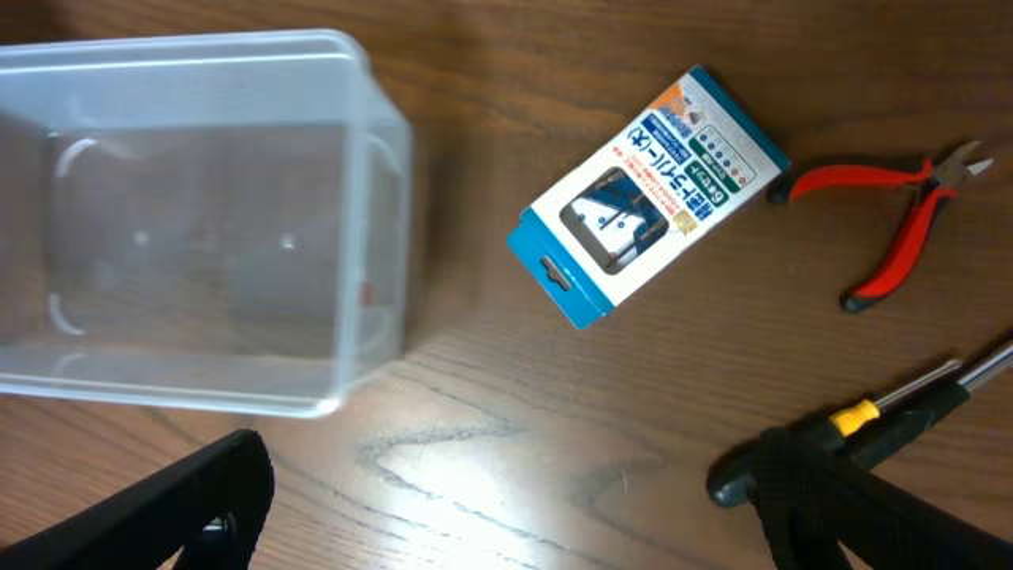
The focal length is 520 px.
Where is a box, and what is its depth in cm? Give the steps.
Location: (690, 160)
Endpoints: (542, 284), (744, 114)
Apparent size = sqrt((744 - 542)^2 + (284 - 114)^2) = 264 px
Real size: about 14.7 cm
Depth = focal length * real size / apparent size = 520 * 14.7 / 264 = 29.0 cm
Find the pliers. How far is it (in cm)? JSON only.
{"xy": [940, 176], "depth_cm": 27.2}
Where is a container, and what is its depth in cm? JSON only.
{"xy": [206, 151], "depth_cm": 36.5}
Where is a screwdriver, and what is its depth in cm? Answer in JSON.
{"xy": [730, 482], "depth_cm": 28.5}
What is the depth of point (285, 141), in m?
0.353
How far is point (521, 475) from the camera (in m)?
0.317
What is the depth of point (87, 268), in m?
0.381
